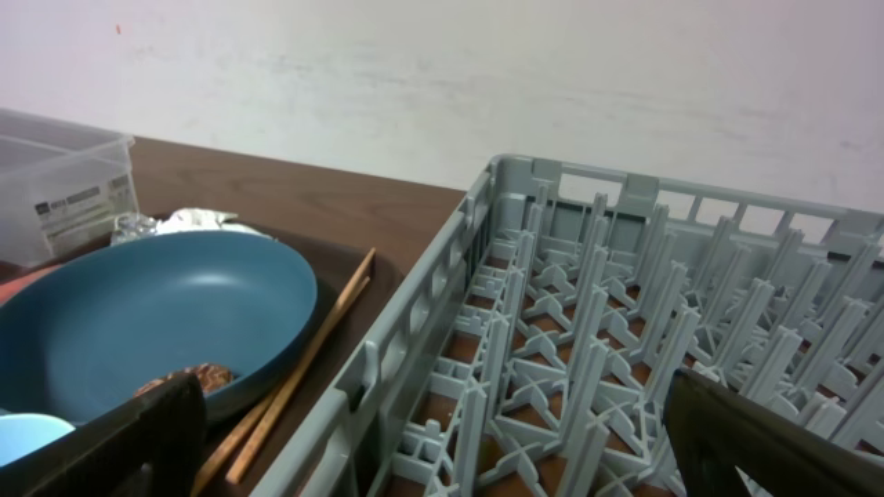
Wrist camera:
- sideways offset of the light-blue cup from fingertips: left: 16.5 centimetres
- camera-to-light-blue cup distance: 18.0 centimetres
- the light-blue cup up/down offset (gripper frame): down: 7.1 centimetres
